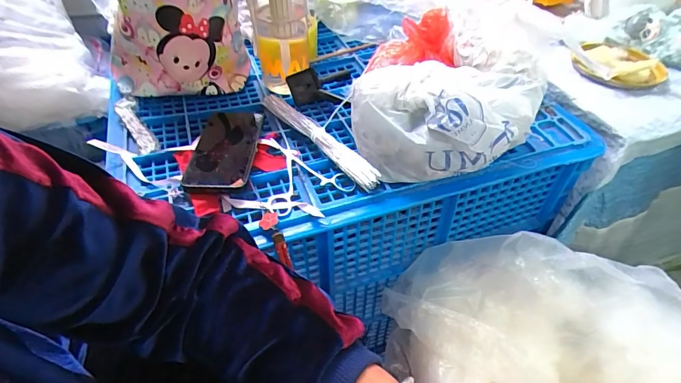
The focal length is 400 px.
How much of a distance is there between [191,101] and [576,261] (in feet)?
1.900

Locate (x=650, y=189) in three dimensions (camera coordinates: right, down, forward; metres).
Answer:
(0.492, -0.004, 0.635)

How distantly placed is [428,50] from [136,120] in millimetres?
450

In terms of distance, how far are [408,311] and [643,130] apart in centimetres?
42.1

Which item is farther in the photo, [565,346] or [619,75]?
[619,75]

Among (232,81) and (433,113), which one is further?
(232,81)

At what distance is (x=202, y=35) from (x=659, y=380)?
2.468 ft

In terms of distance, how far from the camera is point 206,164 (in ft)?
2.274

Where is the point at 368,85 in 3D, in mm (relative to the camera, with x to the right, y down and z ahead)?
(35, -129, 488)

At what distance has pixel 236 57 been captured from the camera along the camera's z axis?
64.9 cm

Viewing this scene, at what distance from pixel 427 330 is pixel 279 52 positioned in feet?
1.498

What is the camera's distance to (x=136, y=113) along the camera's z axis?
1.938ft

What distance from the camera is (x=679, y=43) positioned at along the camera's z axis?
2.218 ft

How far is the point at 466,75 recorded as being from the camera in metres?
0.516

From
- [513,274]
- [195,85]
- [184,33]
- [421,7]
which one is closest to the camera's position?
[513,274]

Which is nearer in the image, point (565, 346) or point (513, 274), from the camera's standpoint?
point (513, 274)

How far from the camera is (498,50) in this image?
595mm

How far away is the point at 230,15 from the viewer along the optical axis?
0.599 m

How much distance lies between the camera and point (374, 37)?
2.531ft

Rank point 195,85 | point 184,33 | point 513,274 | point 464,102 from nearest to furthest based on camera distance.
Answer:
point 464,102, point 513,274, point 184,33, point 195,85

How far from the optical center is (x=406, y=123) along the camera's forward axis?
48.1cm

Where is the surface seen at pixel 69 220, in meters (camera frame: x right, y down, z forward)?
(-0.168, 0.018, 0.248)

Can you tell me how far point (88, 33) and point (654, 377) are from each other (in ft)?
4.216
